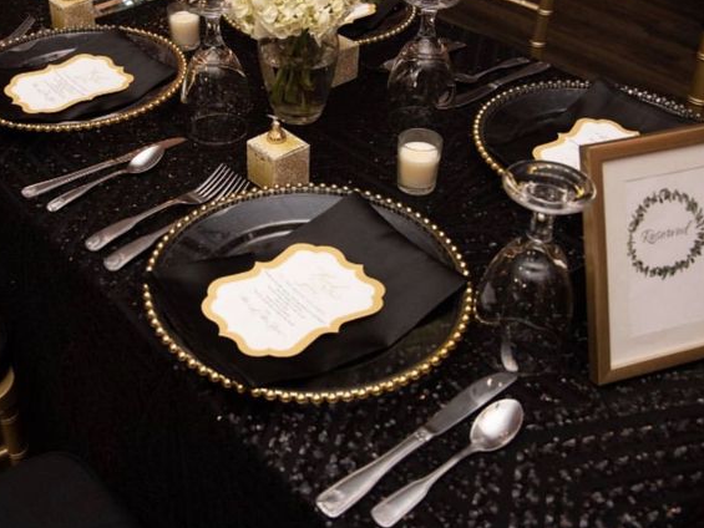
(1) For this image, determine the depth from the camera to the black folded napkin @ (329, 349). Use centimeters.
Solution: around 131cm
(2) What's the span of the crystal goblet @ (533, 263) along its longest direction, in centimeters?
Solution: around 20cm
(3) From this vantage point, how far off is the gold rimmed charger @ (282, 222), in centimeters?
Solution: around 150cm
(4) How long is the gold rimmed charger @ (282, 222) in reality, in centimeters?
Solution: around 33cm
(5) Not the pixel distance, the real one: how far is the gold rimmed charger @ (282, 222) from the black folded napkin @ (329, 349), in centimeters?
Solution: around 23cm
